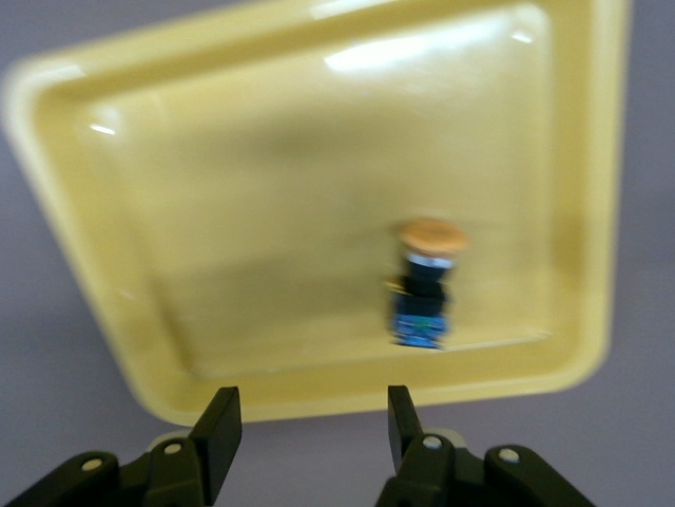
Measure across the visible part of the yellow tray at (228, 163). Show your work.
Real size ≈ 34.5 cm
Edges: (54, 228), (617, 181)
Apparent size = √((617 − 54)² + (228 − 181)²) = 565 px
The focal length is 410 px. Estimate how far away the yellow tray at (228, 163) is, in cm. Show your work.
Distance = focal length × real size ÷ apparent size = 410 × 34.5 ÷ 565 = 25.0 cm
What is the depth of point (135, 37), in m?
0.218
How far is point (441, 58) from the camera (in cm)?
22.9
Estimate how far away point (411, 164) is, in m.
0.253
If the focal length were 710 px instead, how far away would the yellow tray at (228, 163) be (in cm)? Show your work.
Distance = focal length × real size ÷ apparent size = 710 × 34.5 ÷ 565 = 43.4 cm
